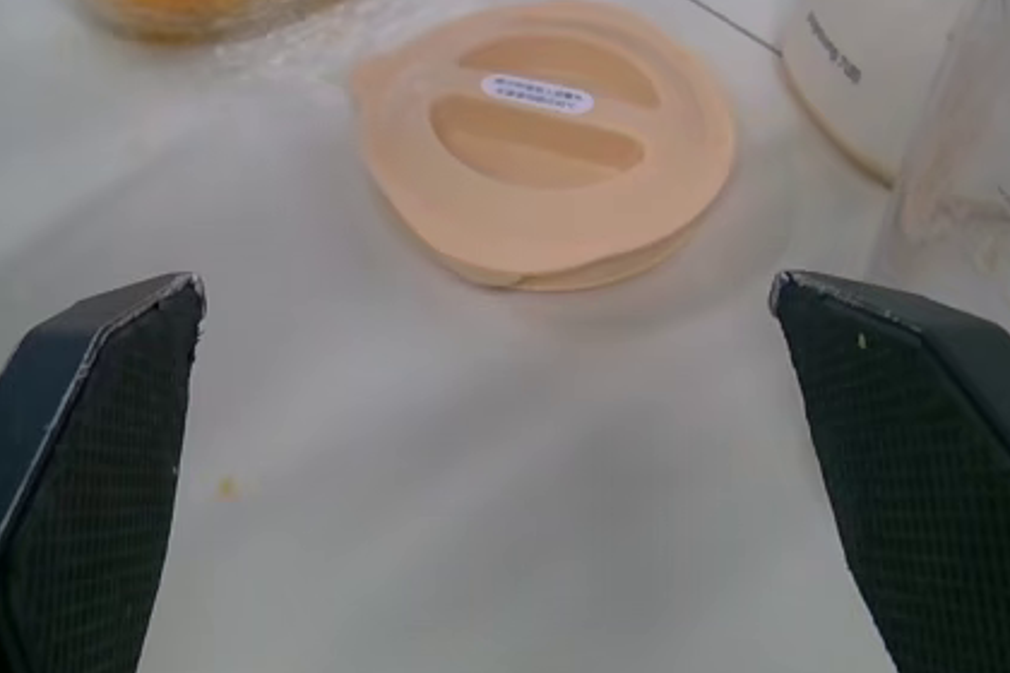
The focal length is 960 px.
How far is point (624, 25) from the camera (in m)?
0.365
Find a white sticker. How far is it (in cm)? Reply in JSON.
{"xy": [525, 90], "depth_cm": 33.2}
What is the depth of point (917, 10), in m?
0.299
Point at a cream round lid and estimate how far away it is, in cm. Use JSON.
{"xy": [547, 138], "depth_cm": 32.7}
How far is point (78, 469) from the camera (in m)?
0.069
